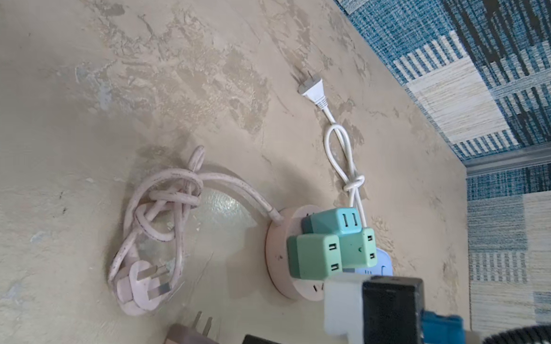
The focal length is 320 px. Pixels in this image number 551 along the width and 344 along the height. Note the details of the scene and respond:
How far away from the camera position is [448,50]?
26.08 inches

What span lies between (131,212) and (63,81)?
4.22 inches

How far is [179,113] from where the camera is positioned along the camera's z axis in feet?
0.977

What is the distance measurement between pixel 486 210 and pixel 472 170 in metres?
0.104

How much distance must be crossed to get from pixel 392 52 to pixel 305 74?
0.953 ft

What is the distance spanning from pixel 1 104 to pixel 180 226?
0.147m

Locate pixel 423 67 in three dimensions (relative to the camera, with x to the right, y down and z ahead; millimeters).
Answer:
(281, -188, 699)

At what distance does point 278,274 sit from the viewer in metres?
0.330

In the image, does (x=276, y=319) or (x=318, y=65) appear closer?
(x=276, y=319)

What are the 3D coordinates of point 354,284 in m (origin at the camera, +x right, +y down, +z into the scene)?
(0.038, 0.053, 0.161)

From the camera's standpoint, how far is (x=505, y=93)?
2.417 feet

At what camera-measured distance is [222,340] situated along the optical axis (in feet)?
0.926

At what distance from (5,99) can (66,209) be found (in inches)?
3.20

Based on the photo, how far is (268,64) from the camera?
1.338 feet

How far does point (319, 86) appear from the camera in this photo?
43.5cm

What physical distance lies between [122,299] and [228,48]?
27.2 cm

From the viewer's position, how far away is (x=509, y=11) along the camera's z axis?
1.951ft

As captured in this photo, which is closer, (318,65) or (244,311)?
(244,311)

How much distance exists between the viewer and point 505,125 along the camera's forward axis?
2.678ft

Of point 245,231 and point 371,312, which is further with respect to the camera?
point 245,231

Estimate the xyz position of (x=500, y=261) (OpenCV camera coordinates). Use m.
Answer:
(0.510, 0.201, 0.813)

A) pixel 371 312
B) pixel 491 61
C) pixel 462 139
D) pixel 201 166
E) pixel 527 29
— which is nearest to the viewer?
pixel 371 312

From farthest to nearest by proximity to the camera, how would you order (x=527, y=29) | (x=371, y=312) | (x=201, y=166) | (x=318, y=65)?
(x=527, y=29) → (x=318, y=65) → (x=201, y=166) → (x=371, y=312)
